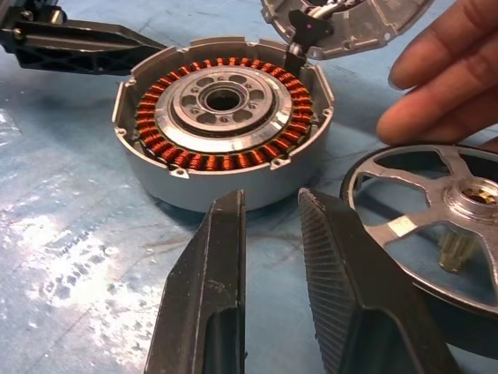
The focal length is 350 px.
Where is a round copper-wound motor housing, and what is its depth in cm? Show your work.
Position in the image: (212, 120)
Edges: (116, 129), (331, 118)
Size in the image = √((331 − 116)² + (129 − 118)²) = 215 px
Actual size ≈ 8.6 cm
Distance from the camera = focal length × actual size / size in the image = 350 × 8.6 / 215 = 14.0 cm
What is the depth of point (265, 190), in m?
0.13
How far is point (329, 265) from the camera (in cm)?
7.2
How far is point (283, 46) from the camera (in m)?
0.17
